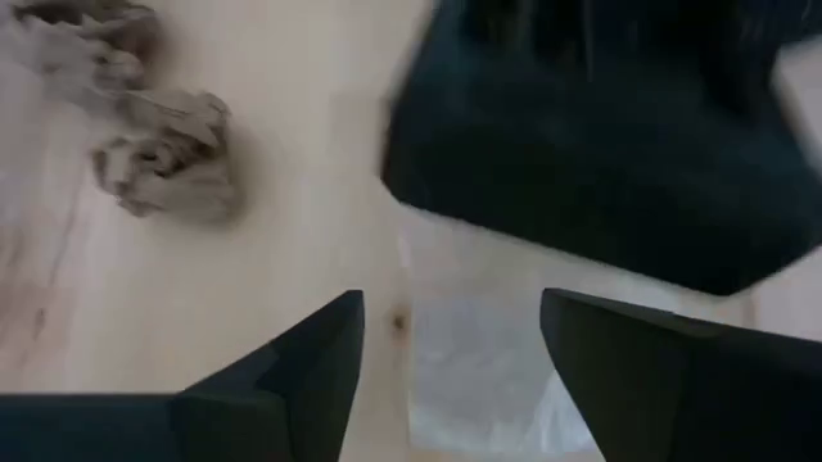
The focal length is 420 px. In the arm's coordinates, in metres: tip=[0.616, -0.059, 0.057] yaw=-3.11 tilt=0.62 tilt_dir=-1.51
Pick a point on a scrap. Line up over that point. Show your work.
Scrap: at (475, 359)
Spot straight below the gripper: (441, 318)
Gap right in the picture ≈ 0.013 m
Gap up in the picture ≈ -0.016 m
Picture right, in the arm's axes = (cos(yaw), sin(yaw)) = (cos(-3.11), sin(-3.11)) = (-1.000, -0.032)
Picture up, in the arm's axes = (-sin(yaw), cos(yaw)) = (0.032, -1.000)
Move = gap right · picture right + gap up · picture up = 0.013 · (-1.000, -0.032) + (-0.016) · (0.032, -1.000) = (-0.014, 0.016) m
Goal = tip + move = (0.616, -0.059) + (-0.014, 0.016) = (0.602, -0.043) m
Distance to move = √((-0.014)² + 0.016²) = 0.021 m
Already lined up (within 0.02 m)? 0.021 ≥ 0.02, so no
